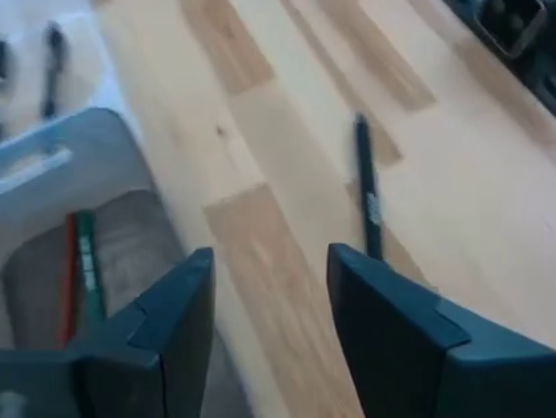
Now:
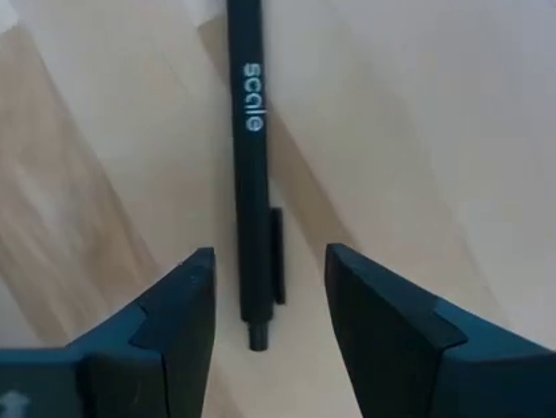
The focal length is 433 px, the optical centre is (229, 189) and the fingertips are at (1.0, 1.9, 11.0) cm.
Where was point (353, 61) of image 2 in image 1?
[427, 215]
